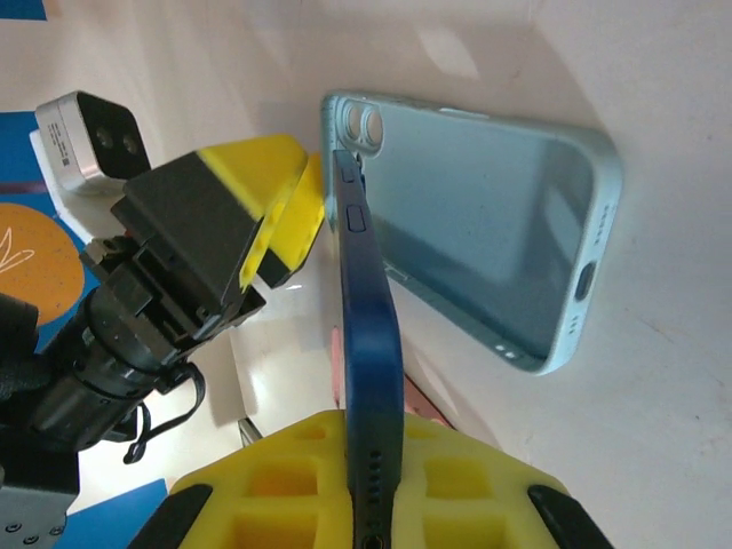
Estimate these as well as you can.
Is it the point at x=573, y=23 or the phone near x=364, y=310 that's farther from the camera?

the point at x=573, y=23

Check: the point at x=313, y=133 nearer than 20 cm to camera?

no

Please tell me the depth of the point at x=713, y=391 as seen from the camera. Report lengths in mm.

103 mm

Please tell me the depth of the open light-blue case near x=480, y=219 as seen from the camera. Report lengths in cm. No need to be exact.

15 cm

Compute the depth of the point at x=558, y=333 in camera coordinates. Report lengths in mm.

130 mm

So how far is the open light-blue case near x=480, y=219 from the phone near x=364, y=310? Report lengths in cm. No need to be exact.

10 cm

